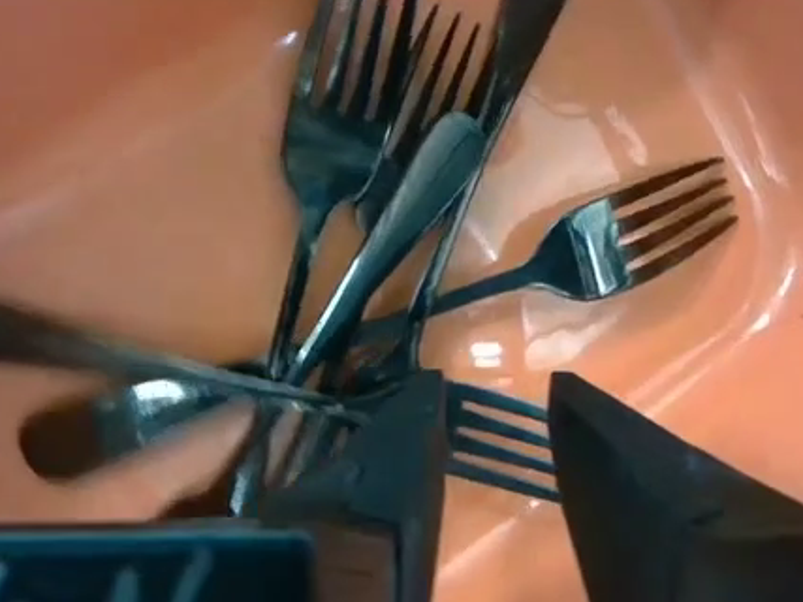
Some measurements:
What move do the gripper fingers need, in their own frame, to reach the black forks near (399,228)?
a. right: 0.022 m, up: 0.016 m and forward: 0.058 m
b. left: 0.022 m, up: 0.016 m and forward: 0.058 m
b

